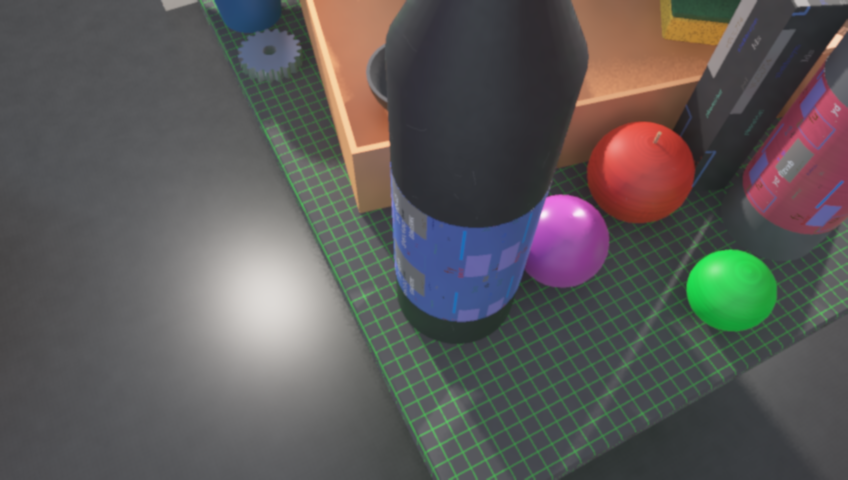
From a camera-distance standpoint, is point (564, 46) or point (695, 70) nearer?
point (564, 46)

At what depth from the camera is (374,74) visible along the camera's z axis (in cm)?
54.4

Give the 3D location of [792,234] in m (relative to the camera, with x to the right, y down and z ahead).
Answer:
(0.269, -0.004, 0.455)

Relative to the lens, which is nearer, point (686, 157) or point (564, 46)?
point (564, 46)

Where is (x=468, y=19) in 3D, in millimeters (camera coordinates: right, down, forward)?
(16, -81, 229)

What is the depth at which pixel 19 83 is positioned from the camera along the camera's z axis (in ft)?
5.513

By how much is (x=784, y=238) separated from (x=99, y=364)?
1.265 metres

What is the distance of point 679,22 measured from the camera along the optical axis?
1.933 ft

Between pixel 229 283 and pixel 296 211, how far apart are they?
231 mm

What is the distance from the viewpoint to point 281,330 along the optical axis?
1323 mm

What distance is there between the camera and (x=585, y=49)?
263mm

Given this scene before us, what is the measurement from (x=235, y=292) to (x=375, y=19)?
2.947 feet

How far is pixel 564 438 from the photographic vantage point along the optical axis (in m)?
0.412

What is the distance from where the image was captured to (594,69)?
23.11 inches

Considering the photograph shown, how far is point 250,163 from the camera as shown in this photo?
1.553 meters

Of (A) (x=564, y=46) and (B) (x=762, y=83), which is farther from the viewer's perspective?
(B) (x=762, y=83)

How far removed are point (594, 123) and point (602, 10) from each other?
20.4cm

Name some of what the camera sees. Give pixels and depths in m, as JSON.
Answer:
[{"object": "gear", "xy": [270, 56], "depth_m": 0.575}]
